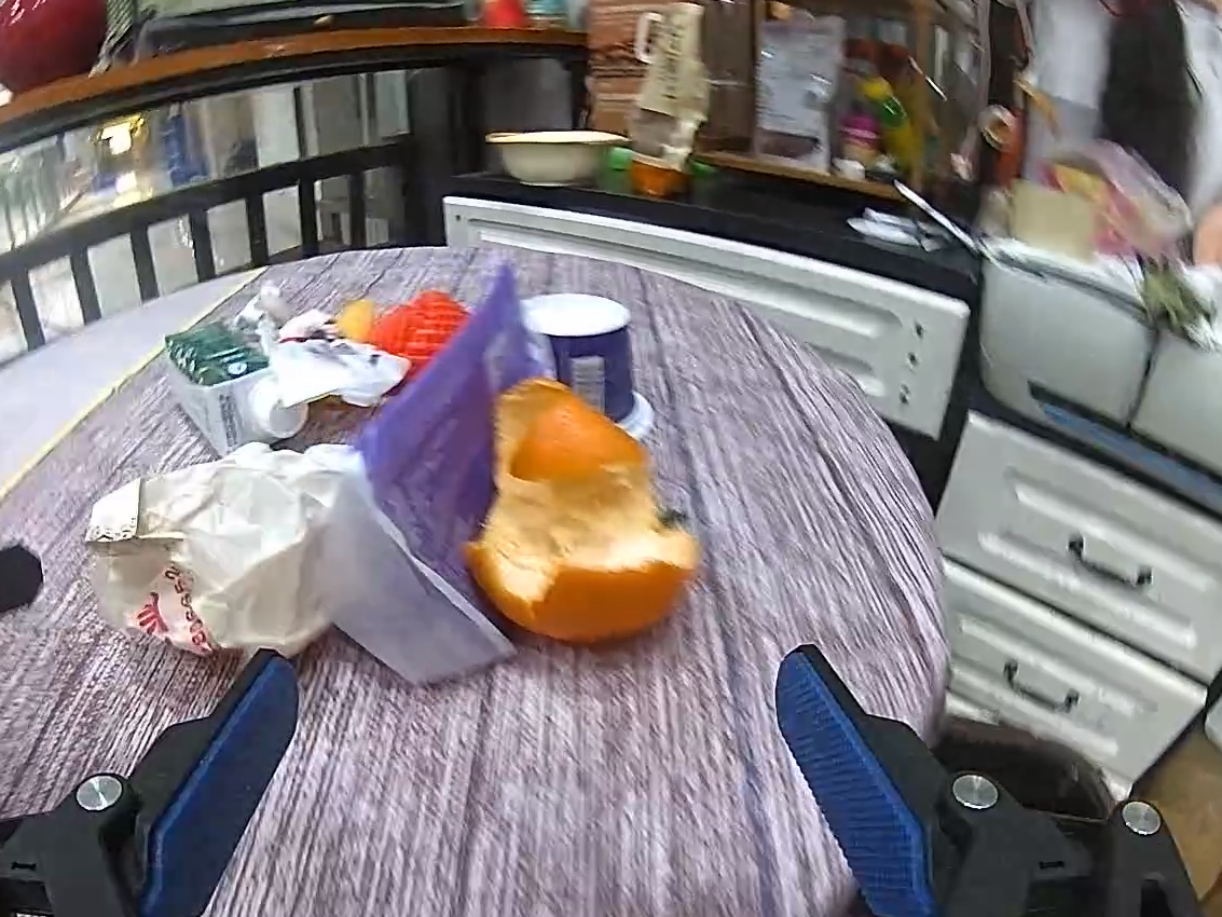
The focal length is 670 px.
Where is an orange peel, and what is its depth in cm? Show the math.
Location: (576, 528)
Endpoints: (495, 498), (696, 540)
Size in pixels = sqrt((696 - 495)**2 + (540 - 498)**2) = 205 px
Real size ~ 7.3 cm
Depth = focal length * real size / size in pixels = 670 * 7.3 / 205 = 23.9 cm
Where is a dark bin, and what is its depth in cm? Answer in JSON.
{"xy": [1034, 776], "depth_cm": 33.0}
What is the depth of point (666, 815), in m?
0.17
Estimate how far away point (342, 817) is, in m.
0.17
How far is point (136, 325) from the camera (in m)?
0.57
